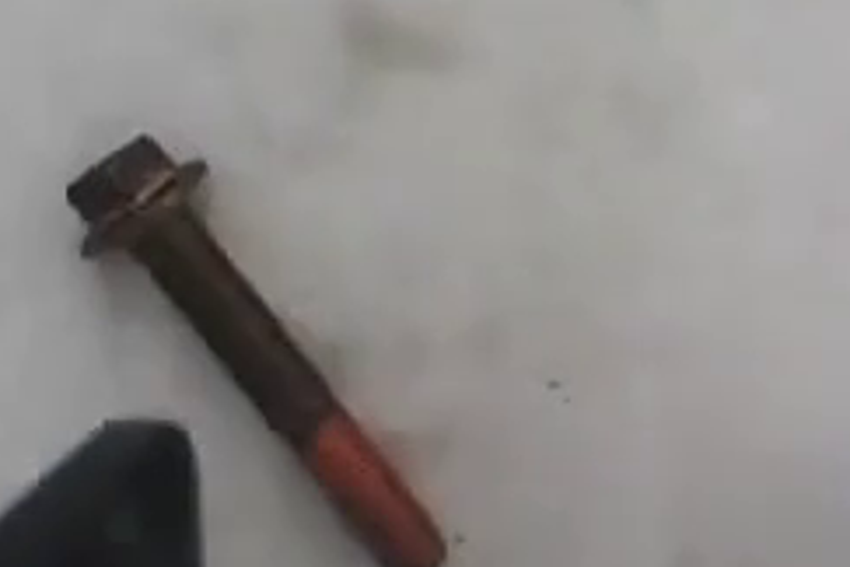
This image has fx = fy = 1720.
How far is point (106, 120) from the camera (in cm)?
24.9
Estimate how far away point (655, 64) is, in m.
0.265
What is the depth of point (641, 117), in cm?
26.5
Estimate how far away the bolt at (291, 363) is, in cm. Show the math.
Real size ≈ 7.1 cm
Edges: (100, 161), (429, 509)
Size in pixels = sqrt((429 - 100)^2 + (509 - 161)^2) = 479 px
Depth = focal length * real size / size in pixels = 1720 * 7.1 / 479 = 25.5 cm
